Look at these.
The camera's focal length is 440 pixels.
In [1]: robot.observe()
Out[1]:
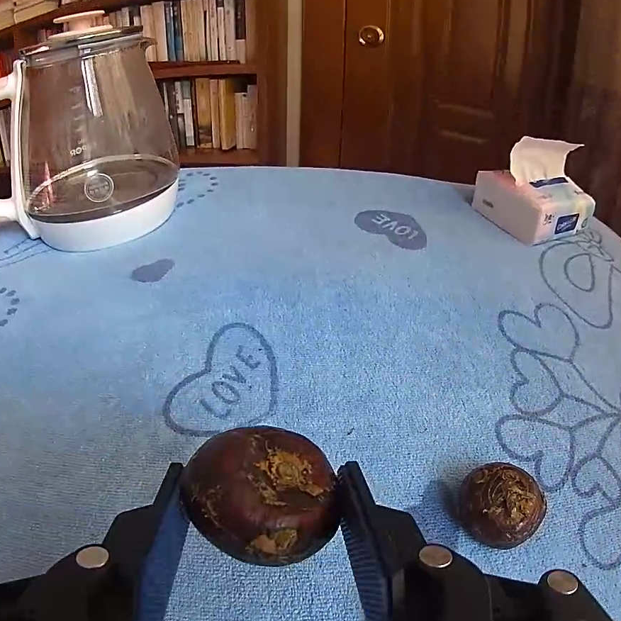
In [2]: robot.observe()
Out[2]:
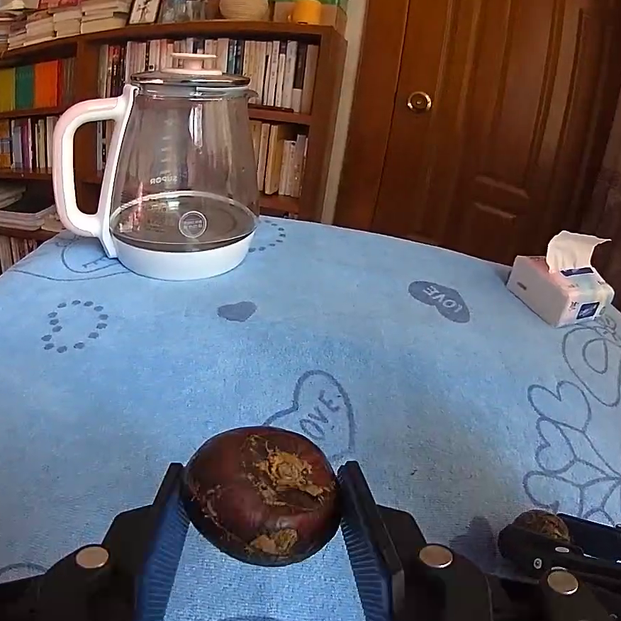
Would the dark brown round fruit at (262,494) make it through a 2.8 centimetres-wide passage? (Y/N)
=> N
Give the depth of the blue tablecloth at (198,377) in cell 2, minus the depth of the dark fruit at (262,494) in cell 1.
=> 18.5 centimetres
